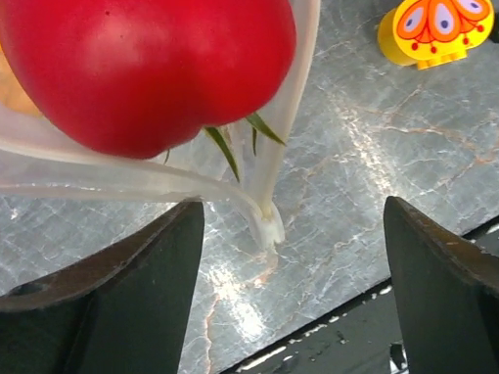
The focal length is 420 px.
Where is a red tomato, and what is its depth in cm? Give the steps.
Location: (144, 13)
Edges: (0, 39), (294, 39)
Apparent span = 294 - 0 = 294 px
Physical span ~ 7.6 cm
Distance = focal length * physical span / apparent span = 420 * 7.6 / 294 = 10.9 cm
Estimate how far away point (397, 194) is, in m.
0.290
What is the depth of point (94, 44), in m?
0.100
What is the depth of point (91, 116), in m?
0.108
